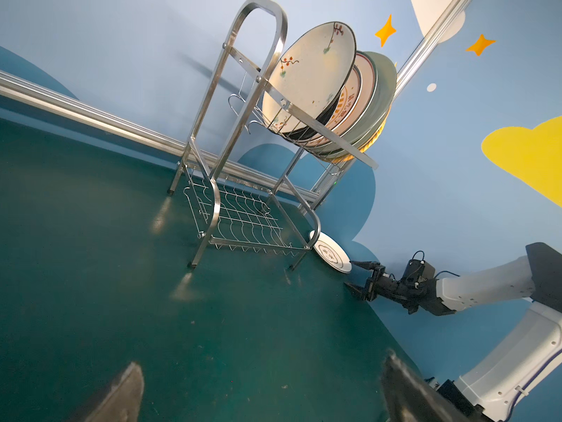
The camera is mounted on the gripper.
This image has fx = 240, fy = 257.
> How far away does the spot at pixel (328, 56) sit from the point where this was shot? Report lengths in inches.
Approximately 17.7 inches.
> How far away does the spot at pixel (52, 269) sit from the point where this was shot? Report lengths in inches.
Approximately 11.4 inches.
> How far away does the spot at pixel (522, 179) sit from the point where this was shot? Report lengths in inches.
Approximately 26.4 inches.
